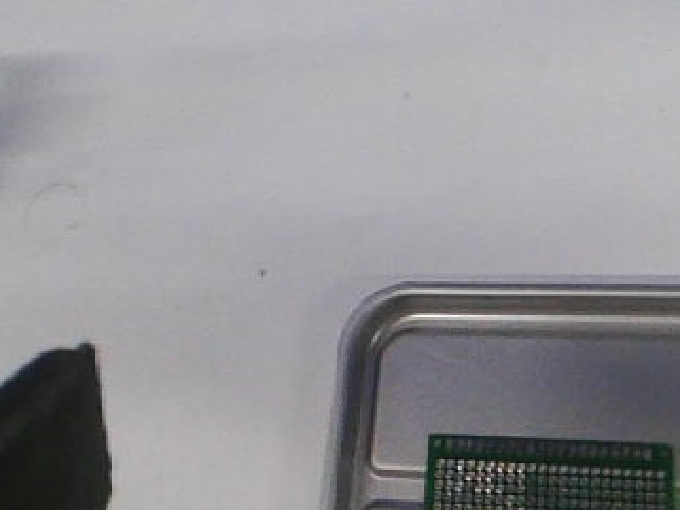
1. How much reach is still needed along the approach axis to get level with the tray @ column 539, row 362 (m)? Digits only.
0.133
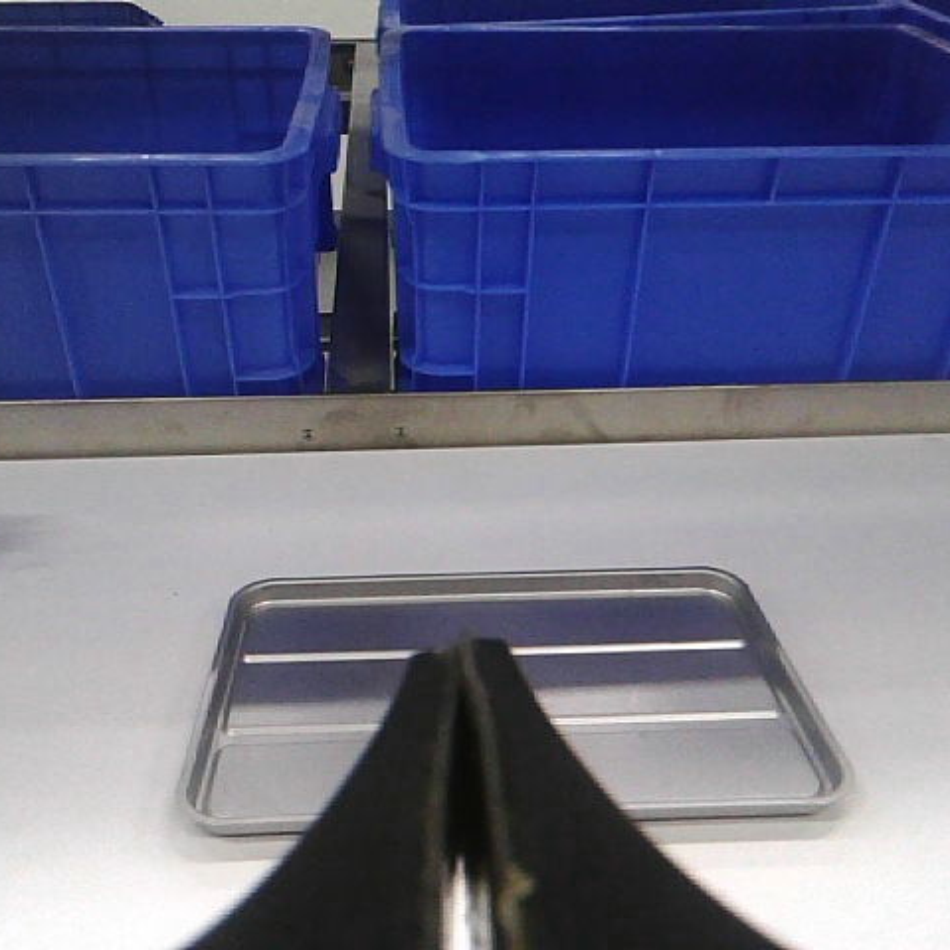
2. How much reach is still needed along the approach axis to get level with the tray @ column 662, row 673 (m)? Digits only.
0.253
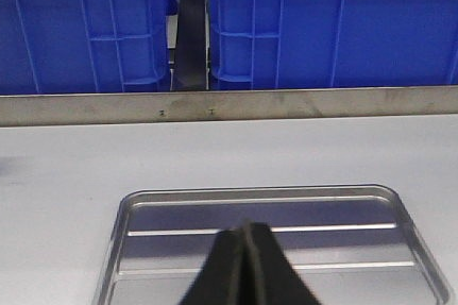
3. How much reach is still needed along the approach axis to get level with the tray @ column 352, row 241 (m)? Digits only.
0.253
